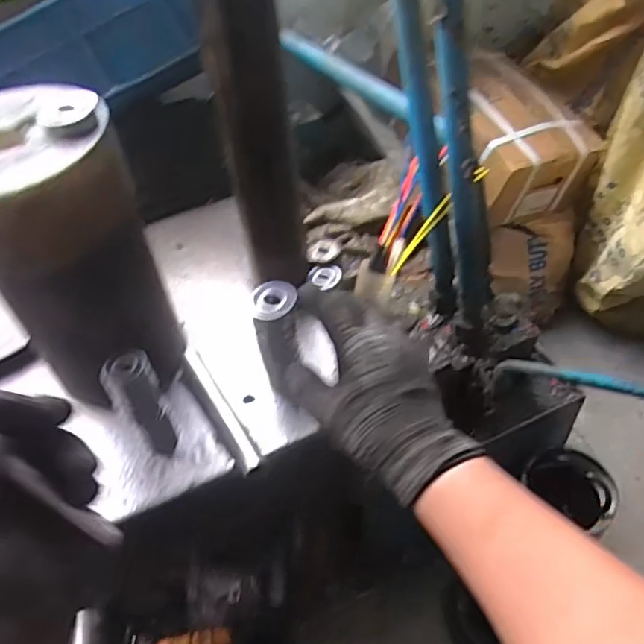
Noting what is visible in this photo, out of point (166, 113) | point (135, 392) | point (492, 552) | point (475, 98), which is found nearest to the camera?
point (492, 552)

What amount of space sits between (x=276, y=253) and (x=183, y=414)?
0.583ft

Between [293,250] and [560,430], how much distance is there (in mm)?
462

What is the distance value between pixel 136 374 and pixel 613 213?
894mm

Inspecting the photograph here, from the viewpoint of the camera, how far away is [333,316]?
1.422 feet

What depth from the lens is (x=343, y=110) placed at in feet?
3.990

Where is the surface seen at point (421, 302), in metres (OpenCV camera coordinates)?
(0.126, -0.025, 0.745)

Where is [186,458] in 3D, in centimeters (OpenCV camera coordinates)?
(-12.0, 12.0, 52.1)

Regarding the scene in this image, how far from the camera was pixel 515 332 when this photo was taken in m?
0.701

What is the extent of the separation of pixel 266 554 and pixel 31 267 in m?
0.567

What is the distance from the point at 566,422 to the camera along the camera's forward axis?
2.605 ft

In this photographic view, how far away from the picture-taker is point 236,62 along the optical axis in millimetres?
457

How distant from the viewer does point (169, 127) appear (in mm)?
794

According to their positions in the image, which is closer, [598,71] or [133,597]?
[133,597]

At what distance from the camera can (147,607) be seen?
85.3 cm

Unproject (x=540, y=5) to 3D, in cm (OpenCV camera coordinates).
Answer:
(46.9, -68.1, 126.6)

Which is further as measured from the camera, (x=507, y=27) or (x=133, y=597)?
(x=507, y=27)

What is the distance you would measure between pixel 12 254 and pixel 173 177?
0.458 meters

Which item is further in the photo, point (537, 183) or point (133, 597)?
point (537, 183)

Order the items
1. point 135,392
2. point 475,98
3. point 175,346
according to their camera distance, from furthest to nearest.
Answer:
1. point 475,98
2. point 175,346
3. point 135,392

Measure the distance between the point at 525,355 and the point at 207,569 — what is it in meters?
0.503

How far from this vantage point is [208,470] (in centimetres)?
51.3

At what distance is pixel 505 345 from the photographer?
704mm
